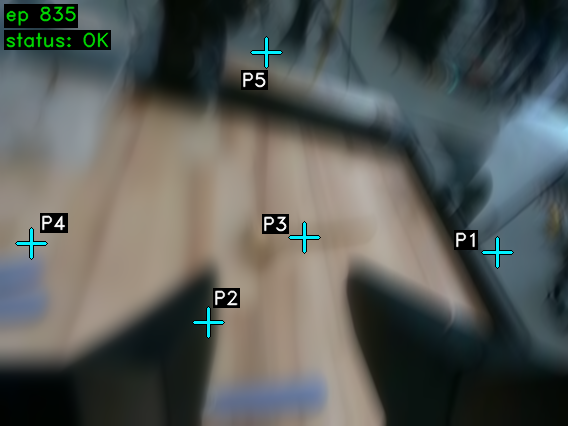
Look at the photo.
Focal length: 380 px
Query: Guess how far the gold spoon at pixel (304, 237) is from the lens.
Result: 0.40m
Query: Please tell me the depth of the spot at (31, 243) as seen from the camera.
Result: 0.28m
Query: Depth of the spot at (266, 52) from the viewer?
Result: 3.08m
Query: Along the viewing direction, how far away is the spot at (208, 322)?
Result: 0.09m
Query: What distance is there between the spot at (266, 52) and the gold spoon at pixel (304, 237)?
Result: 2.99m
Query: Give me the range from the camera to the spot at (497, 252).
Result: 2.16m
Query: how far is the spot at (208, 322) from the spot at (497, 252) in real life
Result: 2.39m
